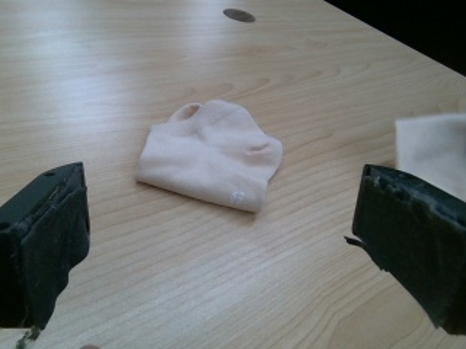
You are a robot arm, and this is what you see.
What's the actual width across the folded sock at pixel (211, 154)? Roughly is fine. 9 centimetres
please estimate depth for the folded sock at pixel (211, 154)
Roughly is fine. 21 centimetres
